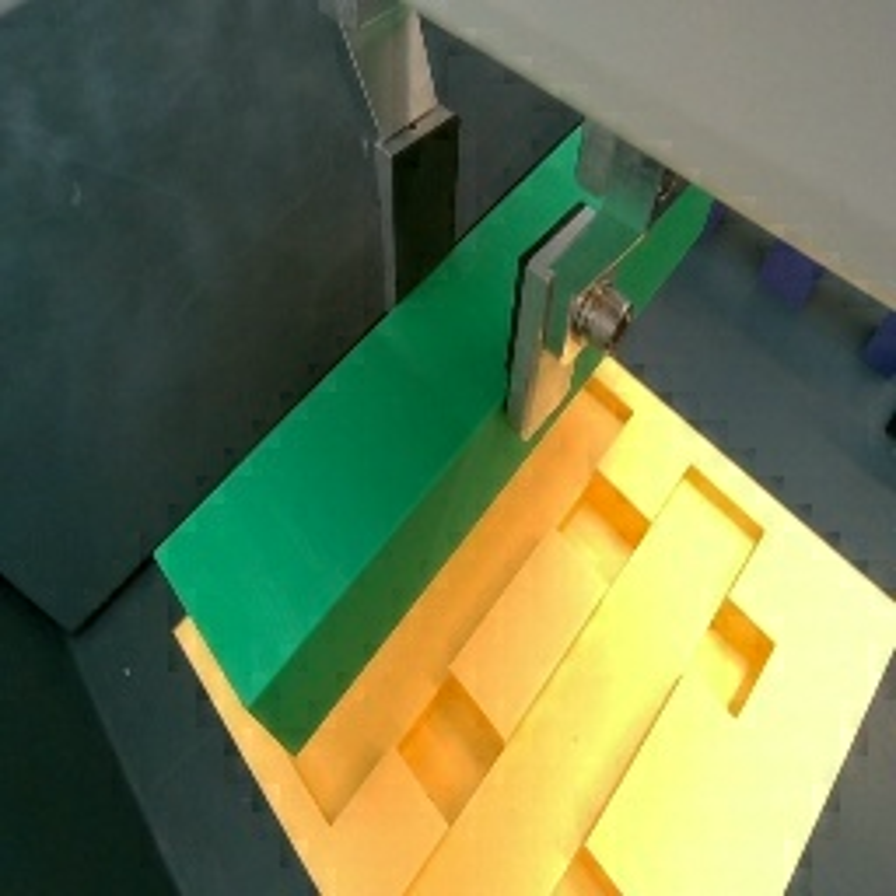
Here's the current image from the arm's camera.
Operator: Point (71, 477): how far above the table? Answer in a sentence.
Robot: Its height is 4.6 centimeters.
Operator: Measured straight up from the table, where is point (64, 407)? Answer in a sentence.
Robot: It's 6.5 centimeters up.
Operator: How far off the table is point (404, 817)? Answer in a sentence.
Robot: Its height is 5.2 centimeters.
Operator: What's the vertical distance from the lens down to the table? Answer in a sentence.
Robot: The camera is at 28.8 centimeters.
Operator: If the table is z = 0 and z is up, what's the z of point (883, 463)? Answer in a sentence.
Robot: It's 0.0 centimeters up.
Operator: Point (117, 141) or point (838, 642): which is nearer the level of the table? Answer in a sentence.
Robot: Point (838, 642) is lower.
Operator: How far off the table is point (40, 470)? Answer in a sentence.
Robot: Its height is 5.5 centimeters.
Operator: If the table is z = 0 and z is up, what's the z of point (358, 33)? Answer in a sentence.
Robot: Its height is 22.9 centimeters.
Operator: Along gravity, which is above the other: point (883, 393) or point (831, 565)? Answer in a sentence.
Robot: It's point (831, 565).
